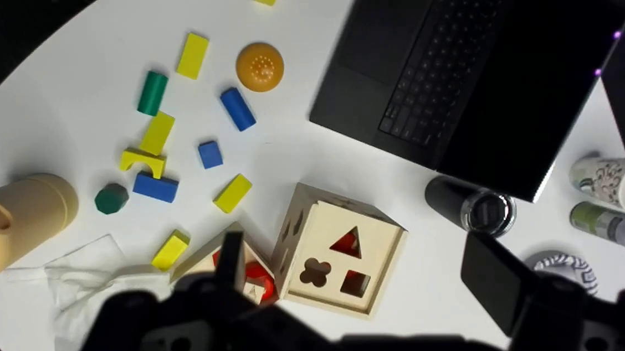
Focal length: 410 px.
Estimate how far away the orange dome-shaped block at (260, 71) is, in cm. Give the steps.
True size ≈ 7.1 cm
Edge pixels: (260, 42), (260, 92)
Size in the image = 92 - 42 = 50 px
Depth = focal length × true size / size in the image = 410 × 7.1 / 50 = 58.2 cm
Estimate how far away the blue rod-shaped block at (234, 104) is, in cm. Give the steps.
True size ≈ 6.2 cm
Edge pixels: (226, 90), (248, 127)
Size in the image = √((248 - 226)² + (127 - 90)²) = 43 px
Depth = focal length × true size / size in the image = 410 × 6.2 / 43 = 59.1 cm
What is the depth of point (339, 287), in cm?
56.3
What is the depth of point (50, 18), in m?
1.292
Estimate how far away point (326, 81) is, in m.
0.625
